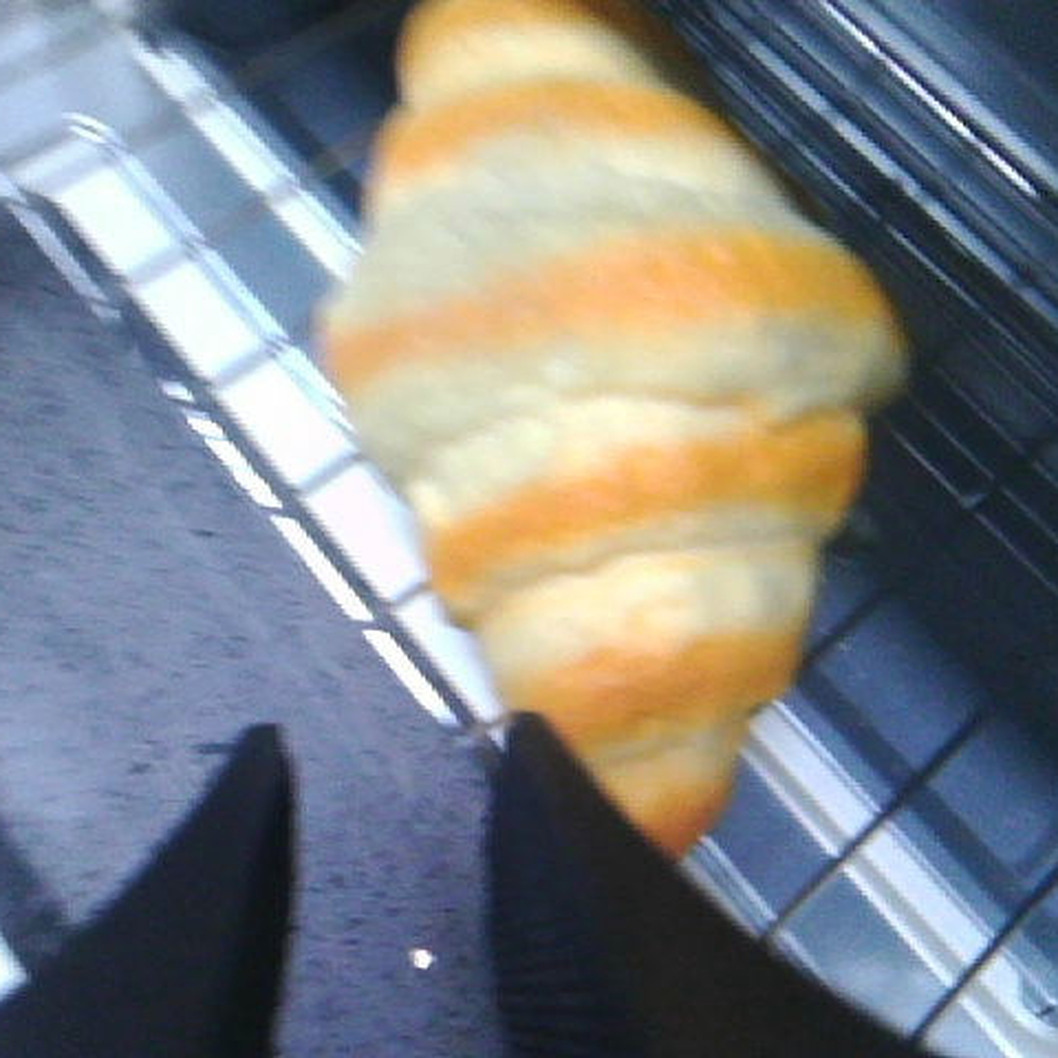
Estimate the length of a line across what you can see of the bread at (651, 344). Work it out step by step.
Real size ≈ 6.9 cm
Endpoints: (424, 534), (803, 218)
Size in the image = √((803 − 424)² + (534 − 218)²) = 493 px
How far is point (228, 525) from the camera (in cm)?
24.5
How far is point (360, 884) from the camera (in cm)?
22.0
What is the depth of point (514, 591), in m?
0.143
